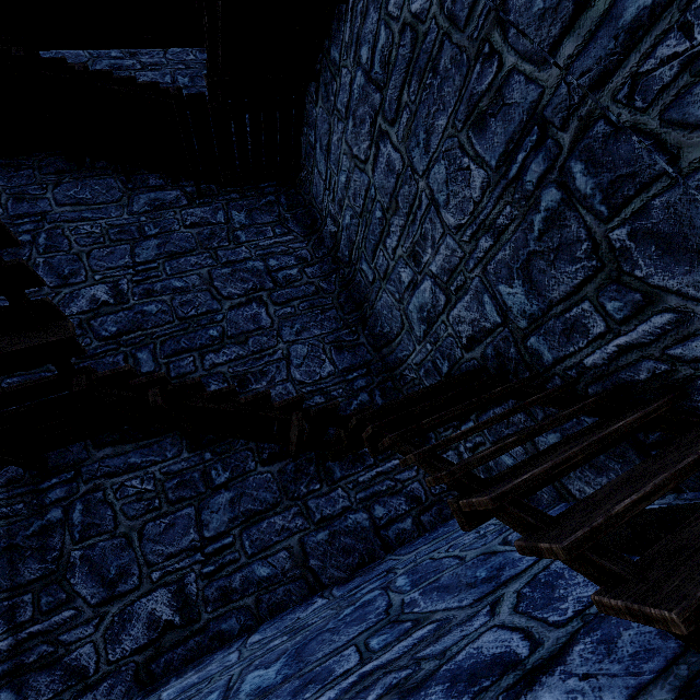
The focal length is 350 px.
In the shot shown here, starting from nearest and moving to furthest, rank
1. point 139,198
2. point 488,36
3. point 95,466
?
1. point 488,36
2. point 95,466
3. point 139,198

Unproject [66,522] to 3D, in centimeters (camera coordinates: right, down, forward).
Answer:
(-382, 232, 471)

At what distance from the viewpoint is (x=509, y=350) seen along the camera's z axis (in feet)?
12.2

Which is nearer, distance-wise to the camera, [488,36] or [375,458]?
[488,36]

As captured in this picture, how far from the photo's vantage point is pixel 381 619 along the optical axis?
2879mm

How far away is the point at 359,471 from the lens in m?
5.64

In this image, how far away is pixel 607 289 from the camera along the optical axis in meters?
2.63

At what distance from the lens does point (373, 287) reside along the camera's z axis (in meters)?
6.25

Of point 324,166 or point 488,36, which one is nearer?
point 488,36

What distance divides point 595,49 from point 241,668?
18.6ft

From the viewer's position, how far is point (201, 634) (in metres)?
4.43

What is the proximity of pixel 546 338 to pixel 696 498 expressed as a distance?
59.5 inches

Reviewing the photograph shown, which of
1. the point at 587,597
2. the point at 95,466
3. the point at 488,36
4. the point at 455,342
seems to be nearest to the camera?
the point at 587,597

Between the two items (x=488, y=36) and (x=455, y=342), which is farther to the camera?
(x=455, y=342)

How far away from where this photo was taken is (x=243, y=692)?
8.95 ft

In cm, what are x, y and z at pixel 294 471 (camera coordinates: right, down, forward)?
(-86, 191, 548)

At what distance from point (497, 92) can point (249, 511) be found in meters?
5.73

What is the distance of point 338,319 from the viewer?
686 centimetres

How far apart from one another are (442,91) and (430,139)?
45 centimetres

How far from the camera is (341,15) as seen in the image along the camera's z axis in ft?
15.3

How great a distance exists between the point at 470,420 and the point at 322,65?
5916 millimetres

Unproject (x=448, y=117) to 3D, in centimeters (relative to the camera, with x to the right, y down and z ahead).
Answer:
(100, -234, 352)

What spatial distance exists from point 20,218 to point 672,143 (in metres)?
9.49
